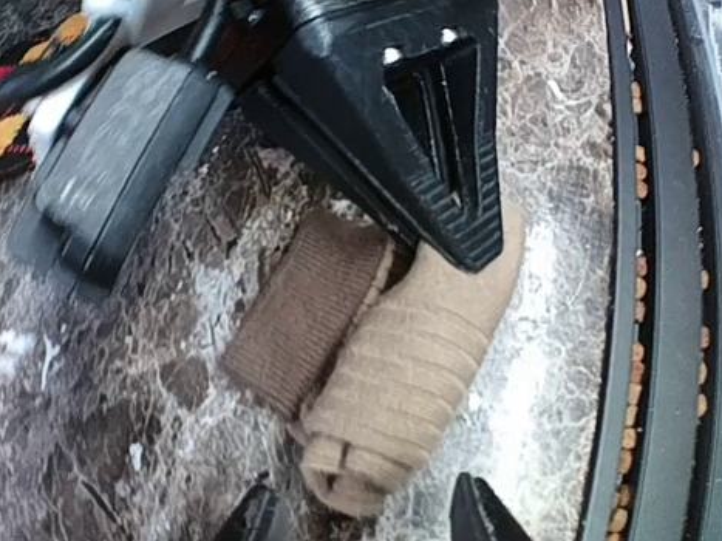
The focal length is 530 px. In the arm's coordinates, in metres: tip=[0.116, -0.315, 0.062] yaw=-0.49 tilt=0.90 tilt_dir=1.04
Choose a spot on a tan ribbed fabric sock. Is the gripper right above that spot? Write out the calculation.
Tan ribbed fabric sock: pixel (385, 410)
Going straight down, the gripper lands at: (362, 497)
Error right in the picture ≈ 0.006 m
Error up in the picture ≈ 0.021 m
Picture right, in the arm's axes = (cos(yaw), sin(yaw)) = (cos(-0.49), sin(-0.49)) = (0.882, -0.471)
Picture up, in the arm's axes = (-sin(yaw), cos(yaw)) = (0.471, 0.882)
Move = error right * picture right + error up * picture up = 0.006 * (0.882, -0.471) + 0.021 * (0.471, 0.882) = (0.015, 0.016) m
New position = tip + move = (0.116, -0.315) + (0.015, 0.016) = (0.131, -0.299) m
Length of the move = sqrt(0.015^2 + 0.016^2) = 0.022 m
Lined up (within 0.02 m)? 0.022 >= 0.02, so no
